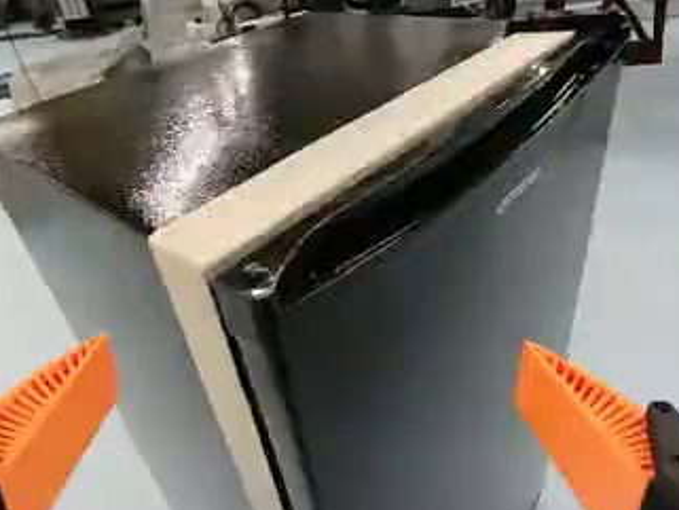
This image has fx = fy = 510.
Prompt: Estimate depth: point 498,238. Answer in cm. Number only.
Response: 36.6

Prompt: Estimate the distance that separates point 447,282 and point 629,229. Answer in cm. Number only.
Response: 142.4

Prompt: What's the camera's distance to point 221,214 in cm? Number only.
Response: 25.4

